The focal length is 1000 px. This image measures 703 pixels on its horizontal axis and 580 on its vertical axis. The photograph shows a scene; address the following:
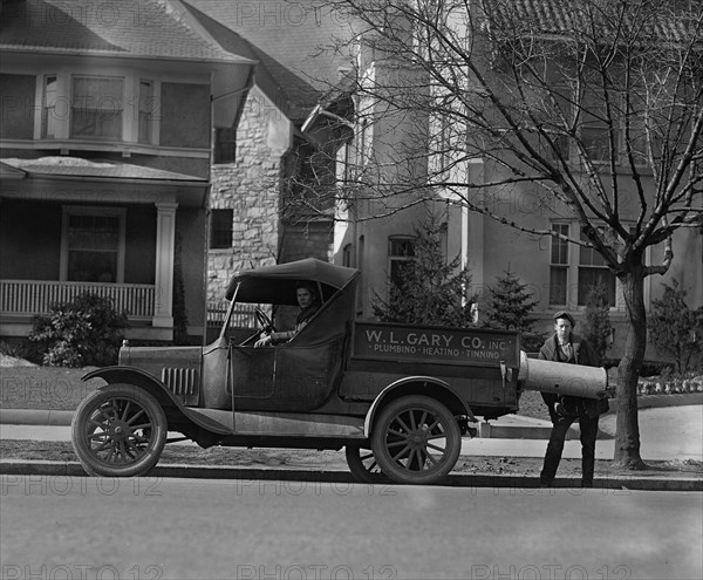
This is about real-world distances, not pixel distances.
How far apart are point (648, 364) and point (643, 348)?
9.82 meters

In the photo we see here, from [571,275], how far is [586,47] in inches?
423

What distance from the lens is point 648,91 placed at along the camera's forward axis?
11.1 metres

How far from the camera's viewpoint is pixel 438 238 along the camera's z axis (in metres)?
20.8

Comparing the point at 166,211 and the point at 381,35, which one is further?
the point at 166,211

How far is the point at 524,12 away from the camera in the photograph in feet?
40.2

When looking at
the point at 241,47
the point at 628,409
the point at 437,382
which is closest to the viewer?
the point at 437,382

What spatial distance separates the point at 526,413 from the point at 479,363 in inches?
261

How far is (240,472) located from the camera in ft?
31.4

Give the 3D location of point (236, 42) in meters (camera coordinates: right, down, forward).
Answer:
(-4.18, -8.95, 36.22)

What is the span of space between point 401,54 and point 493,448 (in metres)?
4.91

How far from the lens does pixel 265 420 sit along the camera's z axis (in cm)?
857

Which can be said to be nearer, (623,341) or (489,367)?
(489,367)

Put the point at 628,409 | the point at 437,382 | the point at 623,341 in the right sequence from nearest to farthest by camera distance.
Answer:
the point at 437,382
the point at 628,409
the point at 623,341

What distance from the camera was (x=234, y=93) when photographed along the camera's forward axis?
24172 millimetres

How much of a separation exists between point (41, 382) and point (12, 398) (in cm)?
191

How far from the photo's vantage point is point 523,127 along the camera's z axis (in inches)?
458

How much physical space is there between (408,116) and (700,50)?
11.9ft

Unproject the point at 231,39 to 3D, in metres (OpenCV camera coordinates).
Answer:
(-4.37, -9.13, 36.44)

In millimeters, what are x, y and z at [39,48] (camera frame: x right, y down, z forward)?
(-6522, -5041, 20906)

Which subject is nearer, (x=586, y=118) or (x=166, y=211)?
(x=586, y=118)

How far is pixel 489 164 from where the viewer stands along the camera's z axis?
19.2 meters

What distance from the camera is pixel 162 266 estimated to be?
2158 cm
